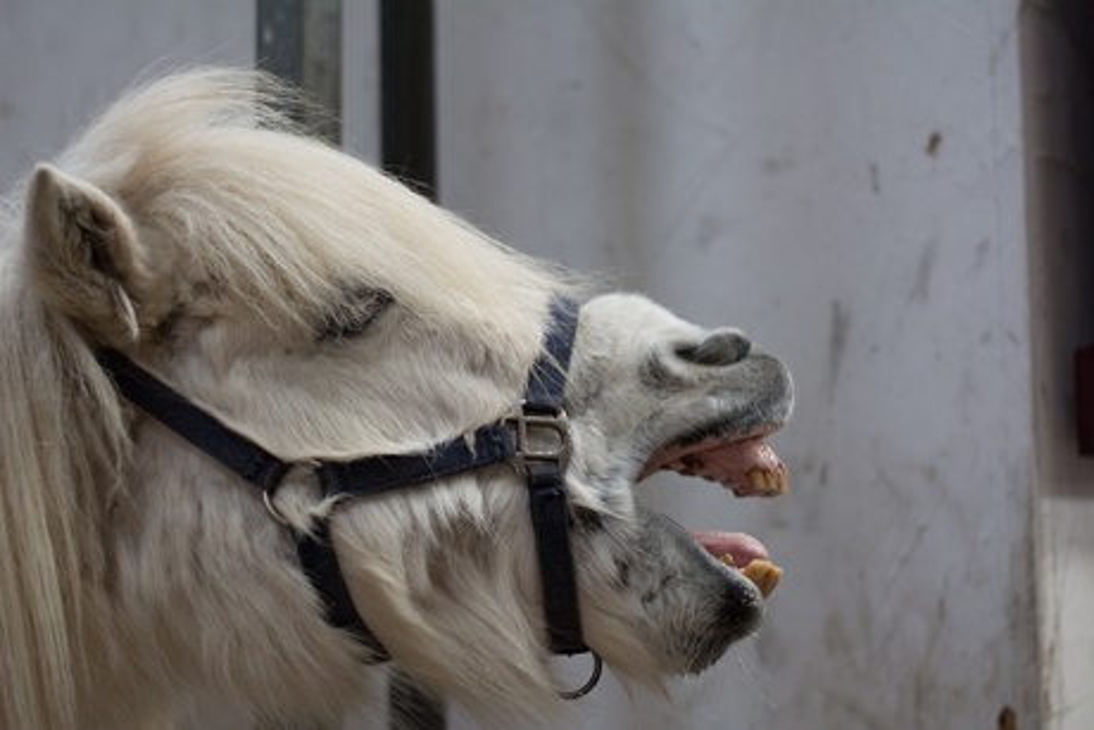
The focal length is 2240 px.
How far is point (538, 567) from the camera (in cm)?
135.0
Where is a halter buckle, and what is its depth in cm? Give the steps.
Pixel: (543, 436)
Edge pixels: (507, 417), (569, 452)
Size in pixels = sqrt((569 - 507)^2 + (452 - 417)^2) = 71 px
Real size ≈ 4.3 cm
Distance from the camera = focal length * real size / size in pixels = 2240 * 4.3 / 71 = 135.7 cm
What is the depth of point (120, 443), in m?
1.356
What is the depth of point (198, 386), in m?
1.361
